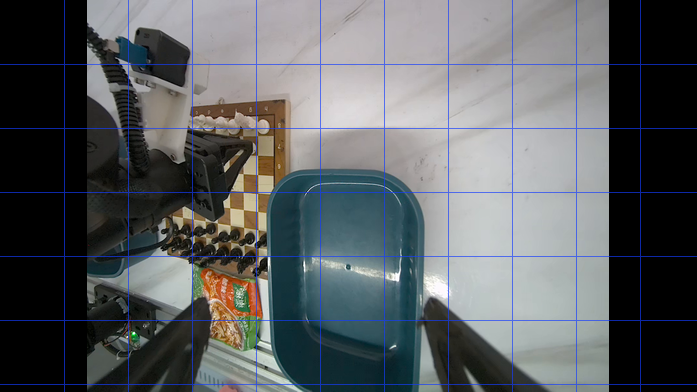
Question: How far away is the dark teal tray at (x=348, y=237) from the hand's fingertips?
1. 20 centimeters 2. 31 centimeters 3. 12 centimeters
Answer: 1. 20 centimeters

